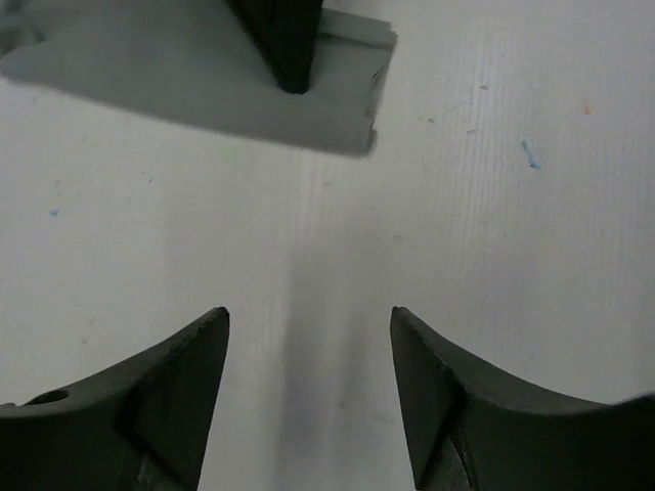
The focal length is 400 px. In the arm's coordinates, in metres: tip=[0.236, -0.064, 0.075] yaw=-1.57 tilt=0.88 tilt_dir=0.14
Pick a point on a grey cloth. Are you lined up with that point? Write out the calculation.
Grey cloth: at (178, 60)
Spot straight below the gripper: (337, 297)
Offset right in the image ≈ -0.094 m
Offset up in the image ≈ 0.134 m
Image right, in the arm's axes = (cos(yaw), sin(yaw)) = (cos(-1.57), sin(-1.57)) = (0.001, -1.000)
Image up, in the arm's axes = (-sin(yaw), cos(yaw)) = (1.000, 0.001)
Move = offset right × image right + offset up × image up = -0.094 × (0.001, -1.000) + 0.134 × (1.000, 0.001) = (0.134, 0.094) m
Target = tip + move = (0.236, -0.064) + (0.134, 0.094) = (0.370, 0.030) m
Distance to move = √(0.134² + 0.094²) = 0.164 m
Lined up (within 0.02 m)? 0.164 ≥ 0.02, so no
